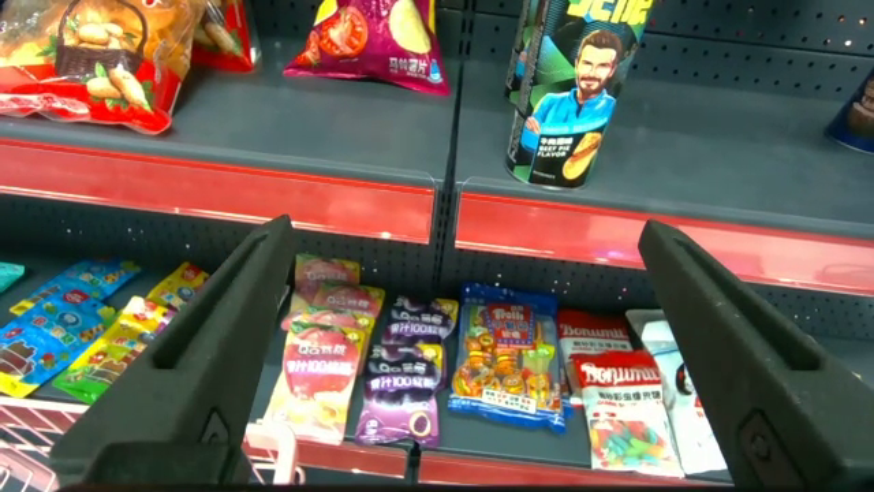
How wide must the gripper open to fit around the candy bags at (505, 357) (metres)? 0.157 m
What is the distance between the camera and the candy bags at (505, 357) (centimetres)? 65.9 cm
